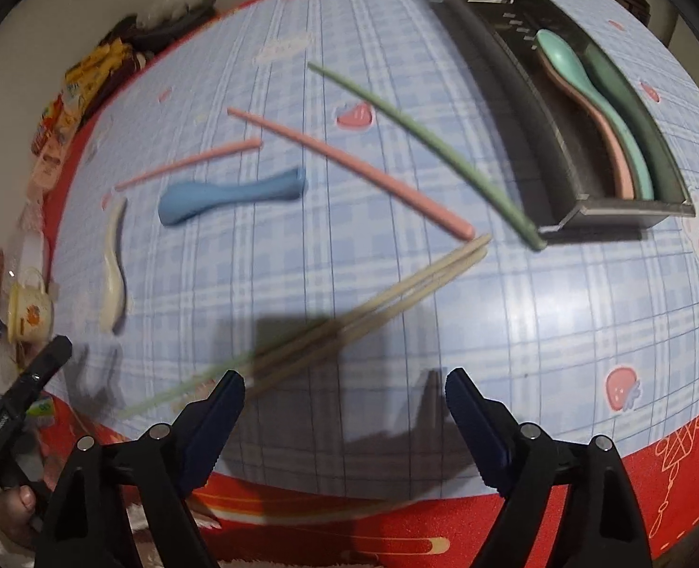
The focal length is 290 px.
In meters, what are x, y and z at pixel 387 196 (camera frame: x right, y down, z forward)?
(0.021, -0.048, 0.154)

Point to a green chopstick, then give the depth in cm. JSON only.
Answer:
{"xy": [433, 142], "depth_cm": 14.9}

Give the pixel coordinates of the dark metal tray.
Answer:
(628, 210)

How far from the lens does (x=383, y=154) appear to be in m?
0.159

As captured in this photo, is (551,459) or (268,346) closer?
(551,459)

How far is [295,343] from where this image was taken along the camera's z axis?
0.497 feet

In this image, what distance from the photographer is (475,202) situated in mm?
139

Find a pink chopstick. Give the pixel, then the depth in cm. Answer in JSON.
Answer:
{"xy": [353, 165], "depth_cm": 15.9}

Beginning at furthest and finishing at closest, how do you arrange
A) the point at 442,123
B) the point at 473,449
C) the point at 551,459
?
1. the point at 442,123
2. the point at 473,449
3. the point at 551,459

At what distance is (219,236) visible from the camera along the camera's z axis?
0.599 ft

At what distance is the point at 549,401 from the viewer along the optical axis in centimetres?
11.0

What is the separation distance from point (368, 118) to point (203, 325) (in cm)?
17.4

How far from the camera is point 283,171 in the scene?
177 millimetres

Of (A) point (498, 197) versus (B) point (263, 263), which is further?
(B) point (263, 263)

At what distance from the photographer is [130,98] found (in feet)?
1.081

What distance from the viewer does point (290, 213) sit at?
169 millimetres

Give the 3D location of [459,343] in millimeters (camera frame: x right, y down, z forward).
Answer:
(53, 28, 130)

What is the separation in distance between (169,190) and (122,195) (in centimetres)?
13.7

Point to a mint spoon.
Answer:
(581,83)

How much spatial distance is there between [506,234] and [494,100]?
0.321ft

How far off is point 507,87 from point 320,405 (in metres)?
0.224
